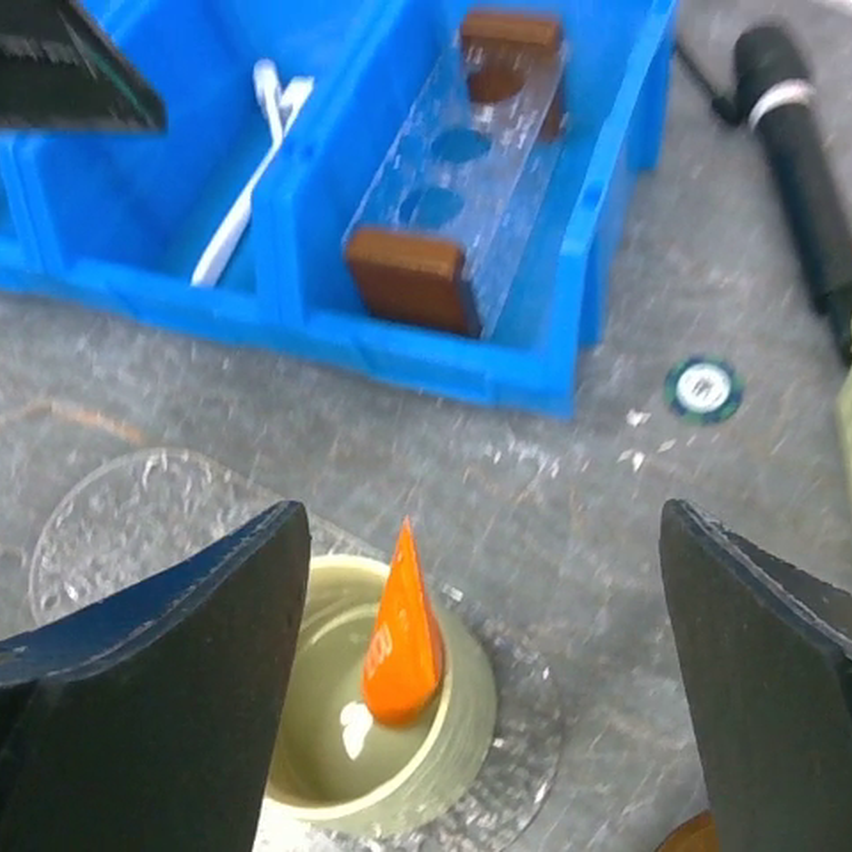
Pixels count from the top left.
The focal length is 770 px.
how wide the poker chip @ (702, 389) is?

roughly 0.039 metres

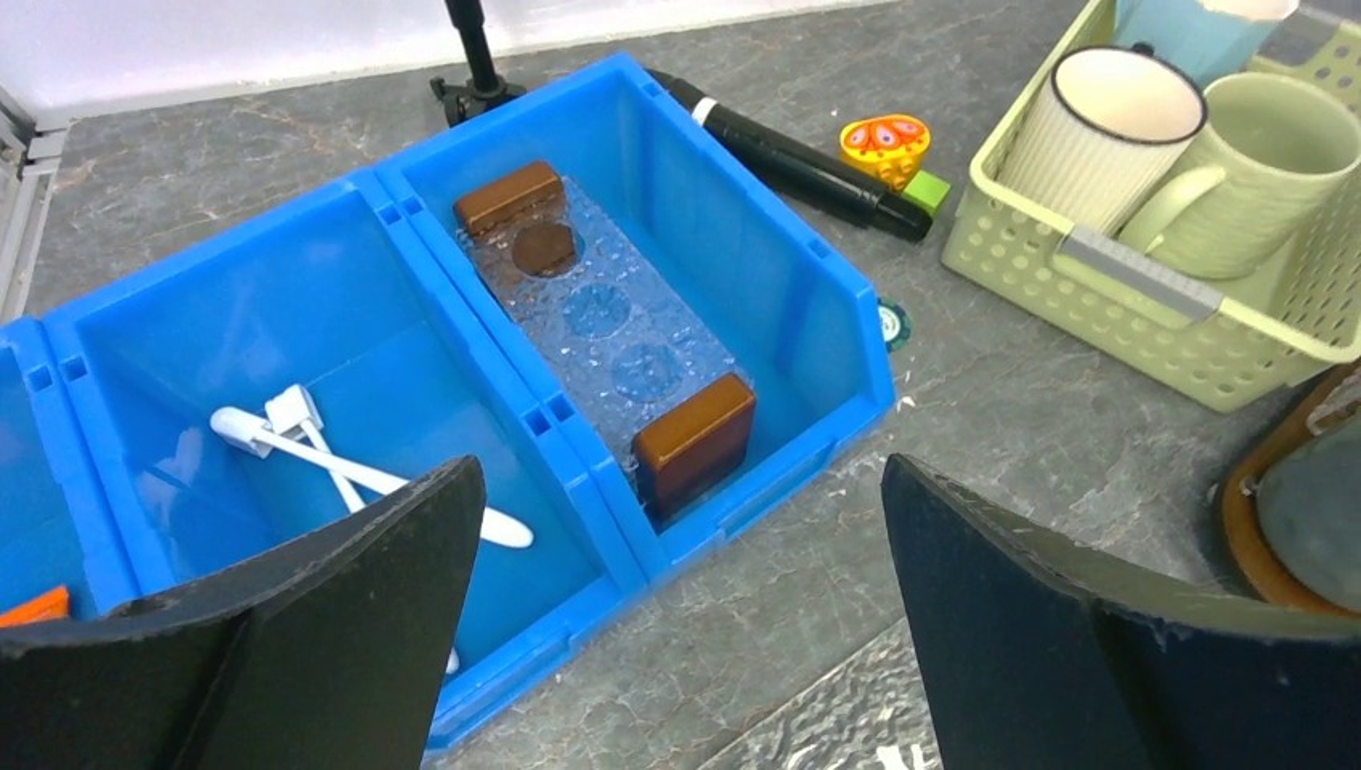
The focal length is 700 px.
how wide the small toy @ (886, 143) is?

roughly 0.054 metres

